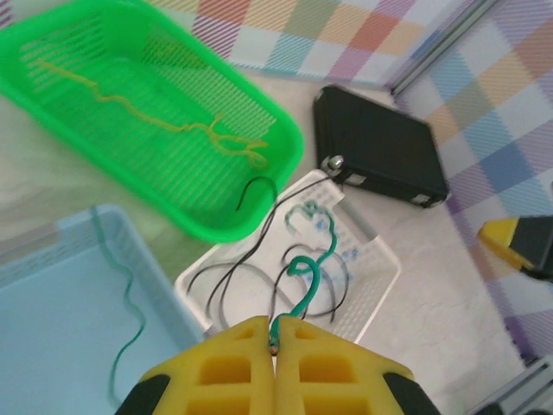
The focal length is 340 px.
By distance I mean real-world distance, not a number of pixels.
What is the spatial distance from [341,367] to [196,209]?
0.455 meters

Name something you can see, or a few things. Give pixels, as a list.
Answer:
- dark green cable (303, 269)

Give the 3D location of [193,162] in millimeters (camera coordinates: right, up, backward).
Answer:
(-123, 74, -539)

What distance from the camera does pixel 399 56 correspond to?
85.1cm

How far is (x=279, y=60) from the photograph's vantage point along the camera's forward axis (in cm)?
73.6

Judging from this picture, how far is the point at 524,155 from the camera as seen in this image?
0.721 m

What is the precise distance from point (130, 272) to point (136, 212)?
8.8 centimetres

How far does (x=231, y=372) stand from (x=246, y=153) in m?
0.502

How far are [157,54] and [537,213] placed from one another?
81.0cm

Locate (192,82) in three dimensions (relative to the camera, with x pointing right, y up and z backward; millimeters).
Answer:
(-132, 210, -564)

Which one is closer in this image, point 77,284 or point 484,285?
point 77,284

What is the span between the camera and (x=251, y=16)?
2.023 ft

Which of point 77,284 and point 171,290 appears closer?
point 171,290

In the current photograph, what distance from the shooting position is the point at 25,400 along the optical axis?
1.097 feet

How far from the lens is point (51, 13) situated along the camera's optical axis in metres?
0.428

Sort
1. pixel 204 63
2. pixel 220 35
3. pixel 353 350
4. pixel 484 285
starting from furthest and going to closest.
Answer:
pixel 484 285 > pixel 220 35 > pixel 204 63 > pixel 353 350

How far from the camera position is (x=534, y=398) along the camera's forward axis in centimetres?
65.4

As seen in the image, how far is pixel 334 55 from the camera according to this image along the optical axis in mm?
775
